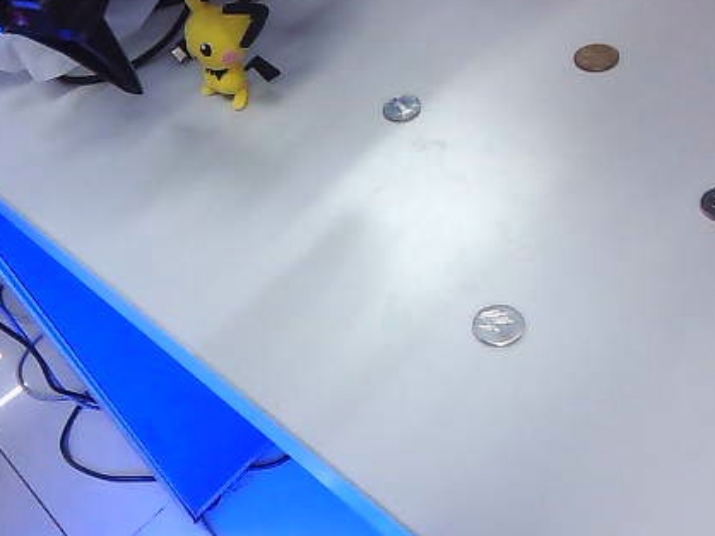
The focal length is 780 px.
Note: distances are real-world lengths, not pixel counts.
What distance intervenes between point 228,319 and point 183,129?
0.14m

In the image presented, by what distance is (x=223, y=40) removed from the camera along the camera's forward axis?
387 millimetres

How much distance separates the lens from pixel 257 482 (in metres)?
1.09

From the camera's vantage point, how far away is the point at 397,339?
30.1cm

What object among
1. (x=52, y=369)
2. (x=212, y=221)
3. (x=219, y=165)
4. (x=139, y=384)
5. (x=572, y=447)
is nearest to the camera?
(x=572, y=447)

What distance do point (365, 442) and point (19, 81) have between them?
336mm

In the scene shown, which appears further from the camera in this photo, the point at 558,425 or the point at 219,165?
the point at 219,165

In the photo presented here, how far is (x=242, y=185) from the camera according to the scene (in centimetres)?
37.3

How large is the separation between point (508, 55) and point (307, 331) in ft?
0.62

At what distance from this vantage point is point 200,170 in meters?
0.39

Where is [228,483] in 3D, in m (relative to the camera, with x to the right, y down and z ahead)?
(-0.181, 0.303, 1.071)

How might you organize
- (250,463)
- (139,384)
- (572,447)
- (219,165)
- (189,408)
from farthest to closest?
(250,463), (189,408), (139,384), (219,165), (572,447)

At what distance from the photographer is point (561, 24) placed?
1.353 ft

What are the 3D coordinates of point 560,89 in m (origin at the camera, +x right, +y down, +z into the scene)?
(0.095, -0.083, 0.379)

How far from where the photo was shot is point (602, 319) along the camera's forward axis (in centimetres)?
29.3

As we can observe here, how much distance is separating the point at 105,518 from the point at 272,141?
87.6 centimetres

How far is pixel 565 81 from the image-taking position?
0.38m

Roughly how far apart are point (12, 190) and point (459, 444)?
10.75 inches

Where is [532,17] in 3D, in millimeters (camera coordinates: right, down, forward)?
(90, -129, 420)

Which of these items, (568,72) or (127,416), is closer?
(568,72)

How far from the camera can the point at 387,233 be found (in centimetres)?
33.7

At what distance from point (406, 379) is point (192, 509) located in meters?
0.83

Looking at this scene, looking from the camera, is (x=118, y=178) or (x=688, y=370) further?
(x=118, y=178)
